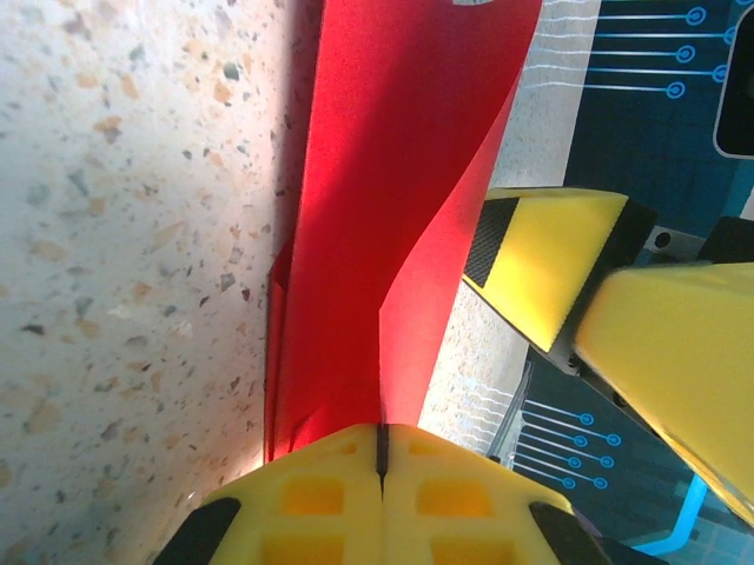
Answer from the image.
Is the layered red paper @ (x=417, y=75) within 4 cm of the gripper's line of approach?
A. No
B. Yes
A. No

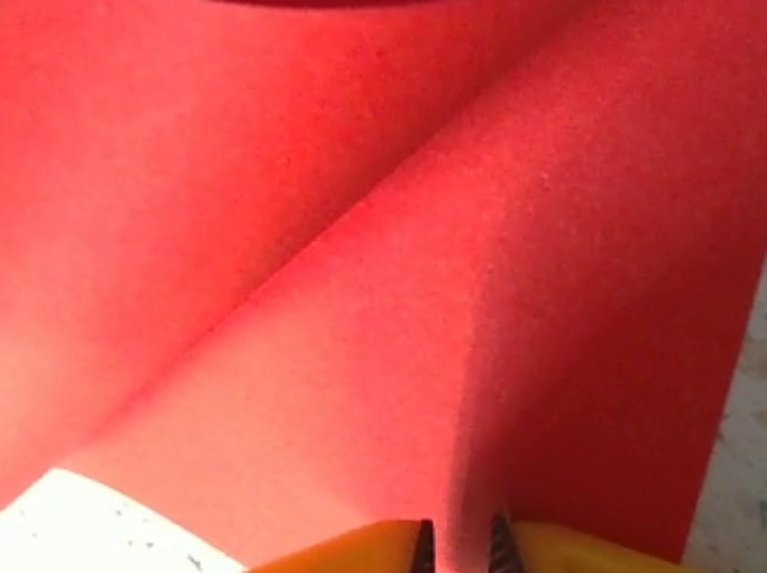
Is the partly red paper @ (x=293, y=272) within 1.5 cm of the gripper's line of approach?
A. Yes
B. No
B. No

